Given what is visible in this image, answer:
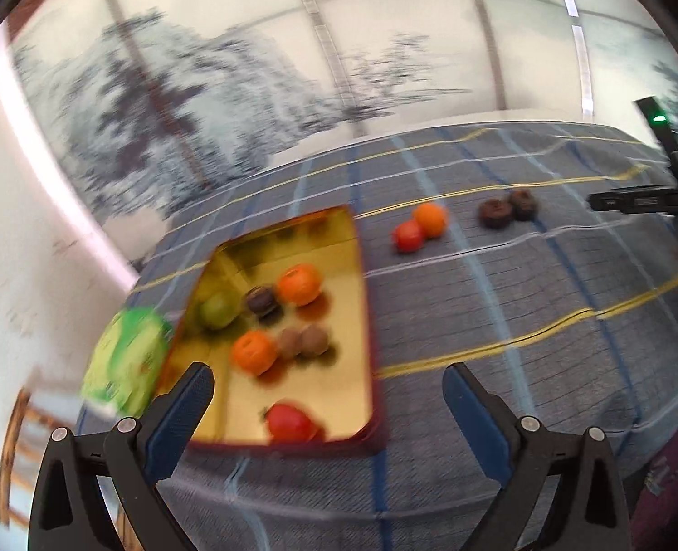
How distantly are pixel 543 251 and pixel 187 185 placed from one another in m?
0.902

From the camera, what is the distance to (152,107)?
56.4cm

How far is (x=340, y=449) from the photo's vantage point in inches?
5.30

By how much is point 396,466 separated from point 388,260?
7.73 inches

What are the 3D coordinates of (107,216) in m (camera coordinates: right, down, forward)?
(-0.825, -0.223, 0.734)

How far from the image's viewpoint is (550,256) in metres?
0.218

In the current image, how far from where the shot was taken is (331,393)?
0.650 feet

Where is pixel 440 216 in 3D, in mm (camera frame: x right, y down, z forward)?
(104, -61, 270)

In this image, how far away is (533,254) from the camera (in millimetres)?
229

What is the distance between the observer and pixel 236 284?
336mm

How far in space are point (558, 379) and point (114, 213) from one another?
1.154 meters

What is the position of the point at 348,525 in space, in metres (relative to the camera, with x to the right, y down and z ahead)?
(0.008, 0.153, 0.120)

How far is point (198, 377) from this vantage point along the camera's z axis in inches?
3.43

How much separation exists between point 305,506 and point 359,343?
135mm

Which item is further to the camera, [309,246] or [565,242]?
[309,246]

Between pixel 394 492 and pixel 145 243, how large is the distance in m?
1.066

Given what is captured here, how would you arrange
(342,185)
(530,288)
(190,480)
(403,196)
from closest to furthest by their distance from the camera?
(190,480), (530,288), (403,196), (342,185)

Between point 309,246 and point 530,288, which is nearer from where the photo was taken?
point 530,288

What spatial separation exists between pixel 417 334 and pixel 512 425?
15.2cm

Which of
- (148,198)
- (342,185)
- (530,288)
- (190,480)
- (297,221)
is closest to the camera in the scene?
(190,480)

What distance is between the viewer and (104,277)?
2.701ft

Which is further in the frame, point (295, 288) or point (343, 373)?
point (295, 288)

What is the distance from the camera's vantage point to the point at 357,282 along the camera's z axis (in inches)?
10.86
